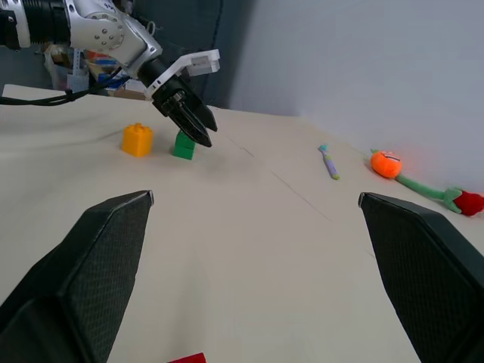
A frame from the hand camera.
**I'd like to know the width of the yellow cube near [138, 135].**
4.0 centimetres, roughly.

